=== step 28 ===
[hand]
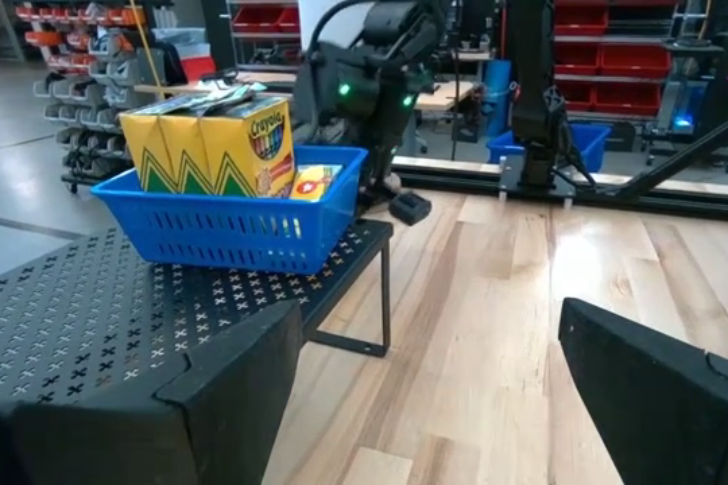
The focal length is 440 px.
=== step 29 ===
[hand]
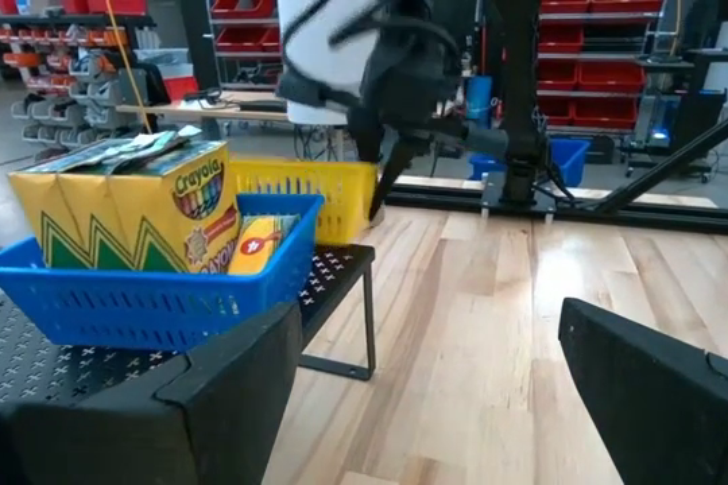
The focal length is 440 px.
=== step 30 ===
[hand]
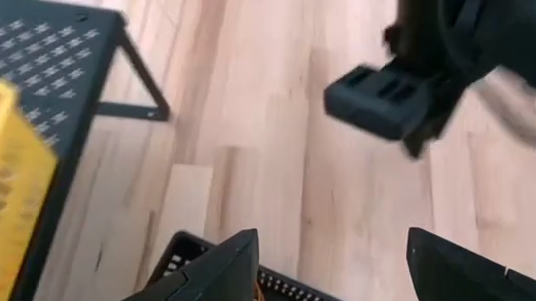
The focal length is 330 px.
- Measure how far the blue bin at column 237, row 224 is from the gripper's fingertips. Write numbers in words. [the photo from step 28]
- Twenty centimetres.
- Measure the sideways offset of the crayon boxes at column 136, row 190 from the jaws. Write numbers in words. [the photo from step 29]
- Fourteen centimetres left.
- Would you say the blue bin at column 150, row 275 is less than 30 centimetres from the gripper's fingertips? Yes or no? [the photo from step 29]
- Yes.
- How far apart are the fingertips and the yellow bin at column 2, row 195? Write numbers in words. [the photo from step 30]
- Fifteen centimetres.
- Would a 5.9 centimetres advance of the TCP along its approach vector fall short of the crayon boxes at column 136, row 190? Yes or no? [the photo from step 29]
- Yes.
